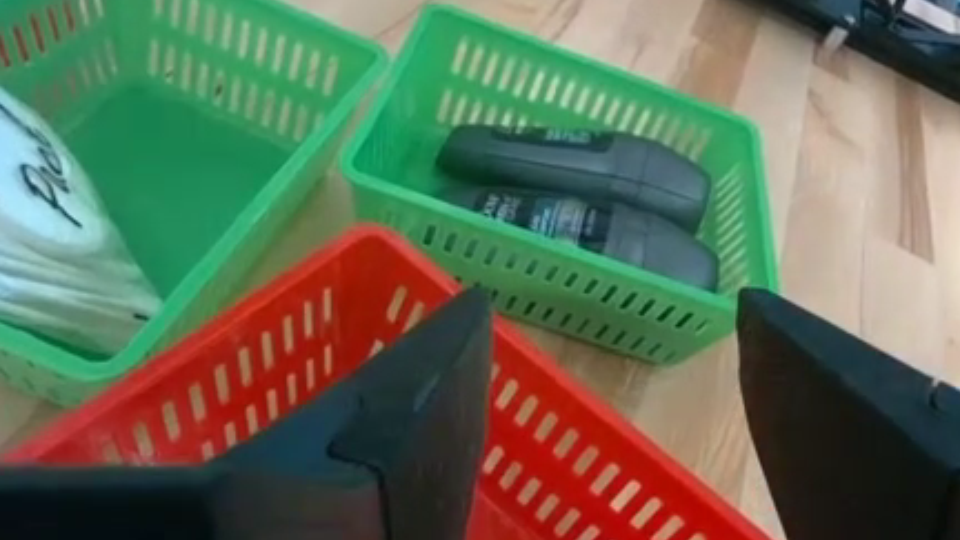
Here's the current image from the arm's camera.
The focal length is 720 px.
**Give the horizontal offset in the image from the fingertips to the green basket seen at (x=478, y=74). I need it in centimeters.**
left 4.6

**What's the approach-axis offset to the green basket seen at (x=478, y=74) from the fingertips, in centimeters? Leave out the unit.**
21.4

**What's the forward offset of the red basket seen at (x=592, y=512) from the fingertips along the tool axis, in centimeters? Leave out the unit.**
6.4

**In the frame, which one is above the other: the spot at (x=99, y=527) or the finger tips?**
the finger tips

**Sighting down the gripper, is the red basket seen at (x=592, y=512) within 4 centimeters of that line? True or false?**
false

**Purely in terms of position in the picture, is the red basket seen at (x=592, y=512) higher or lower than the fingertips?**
lower

